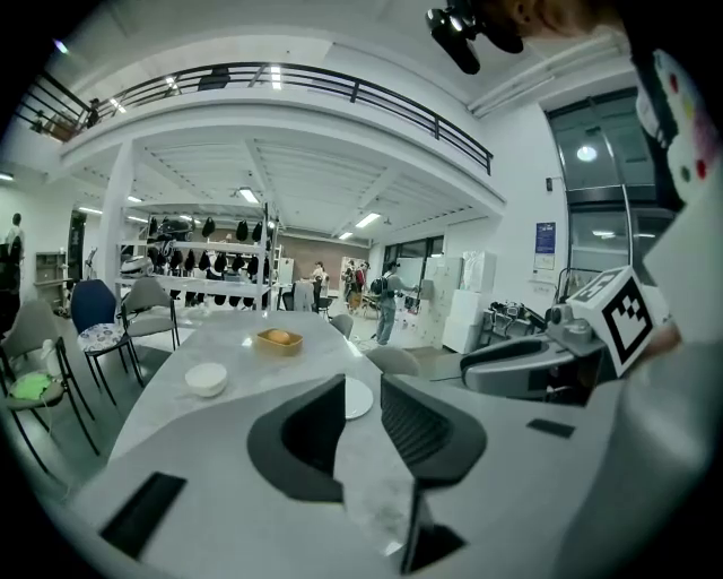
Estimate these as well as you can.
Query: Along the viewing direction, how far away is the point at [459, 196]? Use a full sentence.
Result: The distance between the lens and the point at [459, 196] is 2.02 m.
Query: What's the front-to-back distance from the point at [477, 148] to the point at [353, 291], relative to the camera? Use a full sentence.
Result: The additional distance from the camera to the point at [353, 291], beyond the point at [477, 148], is 2.24 m.
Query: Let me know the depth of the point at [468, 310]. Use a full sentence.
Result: Seen from the camera, the point at [468, 310] lies at a depth of 2.27 m.
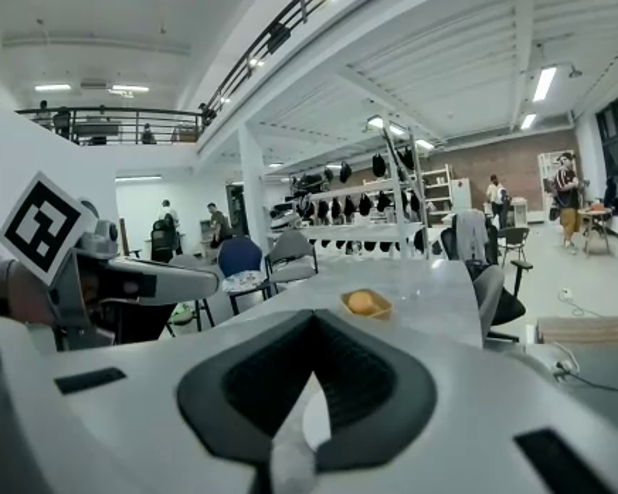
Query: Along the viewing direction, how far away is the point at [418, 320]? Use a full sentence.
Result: The distance between the lens and the point at [418, 320] is 0.52 m.
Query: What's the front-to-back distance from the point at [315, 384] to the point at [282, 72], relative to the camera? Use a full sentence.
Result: The additional distance from the camera to the point at [282, 72], beyond the point at [315, 384], is 1.39 m.
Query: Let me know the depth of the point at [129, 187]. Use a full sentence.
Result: Seen from the camera, the point at [129, 187] lies at a depth of 3.56 m.
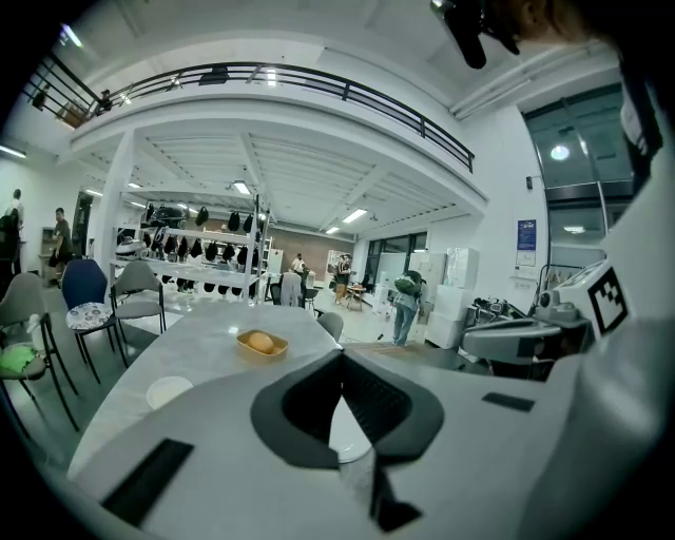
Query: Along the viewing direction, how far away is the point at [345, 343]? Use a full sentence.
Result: The distance between the lens and the point at [345, 343] is 2.36 m.
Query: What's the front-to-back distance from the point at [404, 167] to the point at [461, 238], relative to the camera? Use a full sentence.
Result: The additional distance from the camera to the point at [461, 238], beyond the point at [404, 167], is 0.88 m.
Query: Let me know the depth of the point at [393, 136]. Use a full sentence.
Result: Seen from the camera, the point at [393, 136] lies at a depth of 1.40 m.
